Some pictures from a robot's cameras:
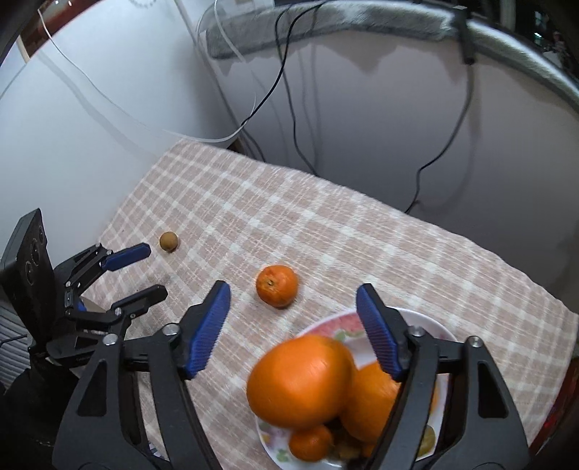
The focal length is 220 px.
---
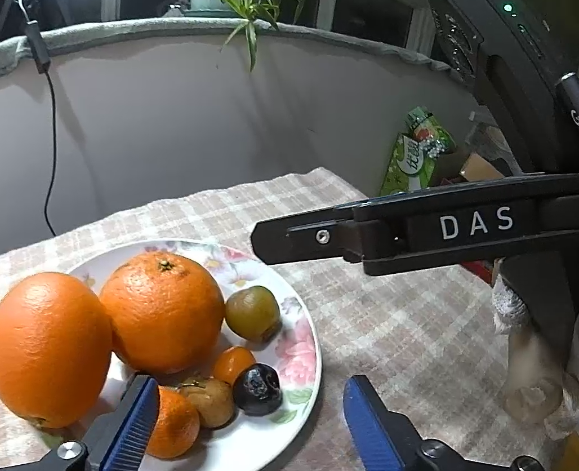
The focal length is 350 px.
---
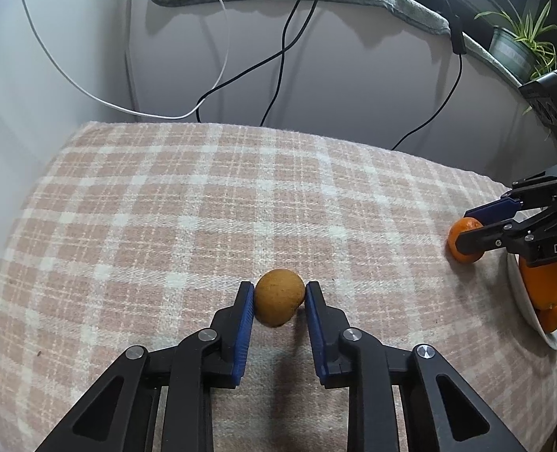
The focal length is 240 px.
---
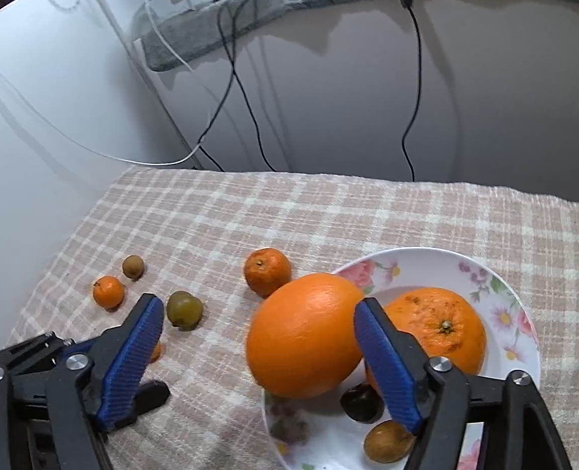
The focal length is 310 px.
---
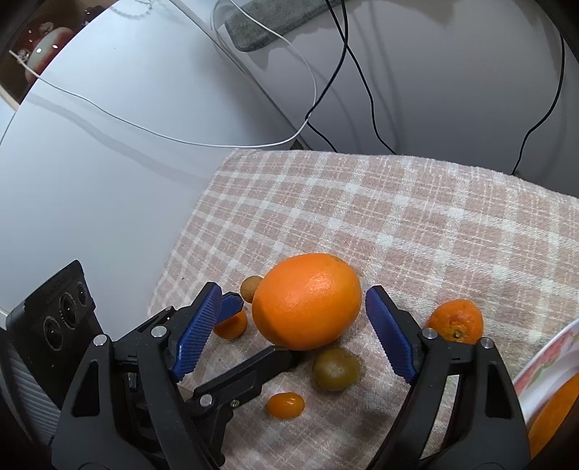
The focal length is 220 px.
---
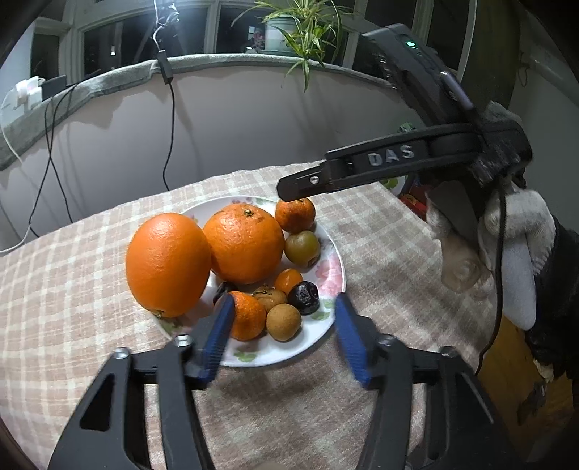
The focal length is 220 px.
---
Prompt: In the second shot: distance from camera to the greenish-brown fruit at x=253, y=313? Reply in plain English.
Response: Estimated at 19 centimetres.

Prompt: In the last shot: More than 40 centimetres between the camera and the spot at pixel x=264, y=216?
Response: no

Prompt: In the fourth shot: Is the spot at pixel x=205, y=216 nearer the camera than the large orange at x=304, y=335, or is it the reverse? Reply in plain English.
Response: Should be the large orange at x=304, y=335.

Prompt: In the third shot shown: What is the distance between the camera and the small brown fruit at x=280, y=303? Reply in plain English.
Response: Its depth is about 11 centimetres.

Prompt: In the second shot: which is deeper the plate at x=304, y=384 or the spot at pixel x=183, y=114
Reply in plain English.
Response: The more distant is the spot at pixel x=183, y=114.

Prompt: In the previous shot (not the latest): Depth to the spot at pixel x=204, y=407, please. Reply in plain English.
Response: Somewhere near 7 centimetres.

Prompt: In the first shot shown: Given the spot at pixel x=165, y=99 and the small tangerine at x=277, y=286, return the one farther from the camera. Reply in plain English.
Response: The more distant is the spot at pixel x=165, y=99.

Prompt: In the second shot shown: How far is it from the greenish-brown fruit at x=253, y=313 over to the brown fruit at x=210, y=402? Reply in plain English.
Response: Roughly 6 centimetres.

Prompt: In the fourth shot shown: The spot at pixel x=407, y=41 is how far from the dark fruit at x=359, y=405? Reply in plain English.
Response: Around 37 centimetres.

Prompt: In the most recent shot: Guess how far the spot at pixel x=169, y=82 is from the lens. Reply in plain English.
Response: Maybe 26 centimetres.

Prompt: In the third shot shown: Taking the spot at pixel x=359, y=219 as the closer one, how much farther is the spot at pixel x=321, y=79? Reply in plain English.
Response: About 15 centimetres further away.

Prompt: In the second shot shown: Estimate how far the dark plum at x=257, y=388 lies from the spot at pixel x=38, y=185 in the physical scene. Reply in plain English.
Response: Best guess: 41 centimetres.

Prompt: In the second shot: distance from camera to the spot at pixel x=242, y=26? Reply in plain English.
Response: Close to 35 centimetres.

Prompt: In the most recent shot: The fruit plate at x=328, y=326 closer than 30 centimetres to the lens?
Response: yes

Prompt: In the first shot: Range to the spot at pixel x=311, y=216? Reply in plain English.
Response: Roughly 25 centimetres from the viewpoint.

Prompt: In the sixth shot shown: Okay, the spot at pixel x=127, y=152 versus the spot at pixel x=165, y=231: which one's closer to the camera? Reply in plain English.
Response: The spot at pixel x=165, y=231 is nearer.

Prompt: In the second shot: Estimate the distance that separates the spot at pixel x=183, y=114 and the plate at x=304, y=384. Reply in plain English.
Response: Somewhere around 41 centimetres.

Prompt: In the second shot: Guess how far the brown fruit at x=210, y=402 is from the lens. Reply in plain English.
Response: The depth is 15 centimetres.

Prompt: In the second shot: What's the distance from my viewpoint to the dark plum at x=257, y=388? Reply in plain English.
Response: It's 15 centimetres away.

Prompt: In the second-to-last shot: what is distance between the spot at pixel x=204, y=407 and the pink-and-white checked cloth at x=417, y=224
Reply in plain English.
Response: approx 18 centimetres

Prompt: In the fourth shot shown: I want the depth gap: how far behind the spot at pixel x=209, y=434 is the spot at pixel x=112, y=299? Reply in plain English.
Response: Roughly 10 centimetres.

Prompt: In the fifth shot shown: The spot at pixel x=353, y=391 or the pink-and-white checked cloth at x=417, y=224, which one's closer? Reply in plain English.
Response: The spot at pixel x=353, y=391.

